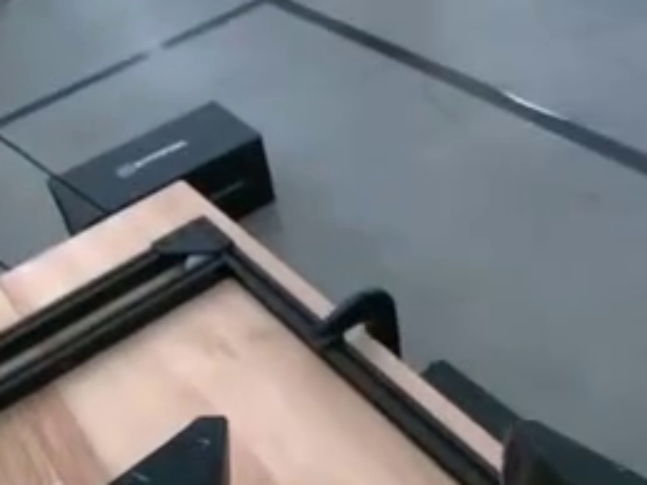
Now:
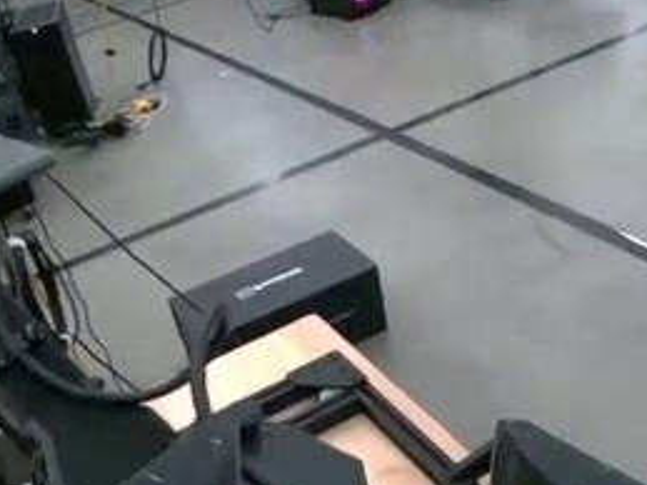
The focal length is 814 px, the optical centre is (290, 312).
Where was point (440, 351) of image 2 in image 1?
[329, 219]
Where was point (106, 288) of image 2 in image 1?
out of view
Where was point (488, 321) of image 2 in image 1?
[375, 187]
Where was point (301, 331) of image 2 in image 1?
[167, 198]
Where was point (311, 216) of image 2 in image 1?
[193, 87]
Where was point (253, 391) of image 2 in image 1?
[119, 262]
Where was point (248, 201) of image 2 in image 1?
[127, 74]
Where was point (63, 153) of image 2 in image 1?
out of view
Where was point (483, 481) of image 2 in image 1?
[349, 336]
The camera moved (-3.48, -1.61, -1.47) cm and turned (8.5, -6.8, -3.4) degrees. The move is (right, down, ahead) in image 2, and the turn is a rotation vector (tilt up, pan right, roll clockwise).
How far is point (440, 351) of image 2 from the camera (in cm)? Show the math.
Same point in image 1: (329, 219)
Lens distortion: small
Corrected for the turn = (329, 219) rotated by (-8.5, 6.8, 3.4) degrees = (428, 345)
Disparity in x = 428 - 440 = -12 px
Pixels from centre = 428 - 290 = 138 px
Depth = (focal length * move right - pixels from centre * move ahead) / disparity = (814 * (-3.48) - 138 * (-1.47)) / (-12) = (-2832.72 - (-202.86)) / (-12) = -2629.86 / (-12) = 219.2 cm
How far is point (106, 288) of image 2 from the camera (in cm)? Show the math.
Same point in image 1: out of view, so can't triangulate
Depth: about 287.8 cm
